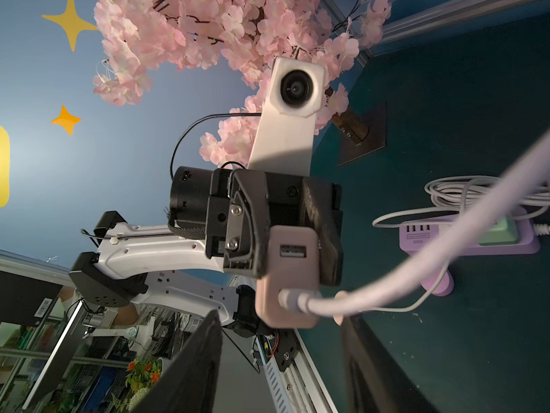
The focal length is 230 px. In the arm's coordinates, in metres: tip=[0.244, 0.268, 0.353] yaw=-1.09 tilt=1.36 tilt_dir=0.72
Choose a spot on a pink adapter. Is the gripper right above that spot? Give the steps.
Pink adapter: pixel (285, 282)
Spot straight below the gripper: (515, 402)
Error right in the image ≈ 0.000 m
Error up in the image ≈ 0.019 m
Image right, in the arm's axes = (cos(yaw), sin(yaw)) = (cos(-1.09), sin(-1.09)) = (0.462, -0.887)
Image up, in the arm's axes = (-sin(yaw), cos(yaw)) = (0.887, 0.462)
Move = error right · image right + error up · image up = 0.000 · (0.462, -0.887) + 0.019 · (0.887, 0.462) = (0.017, 0.009) m
Target = tip + move = (0.244, 0.268) + (0.017, 0.009) = (0.261, 0.277) m
Length of the move = √(0.017² + 0.009²) = 0.019 m
Lined up (within 0.02 m)? 0.019 < 0.02, so yes
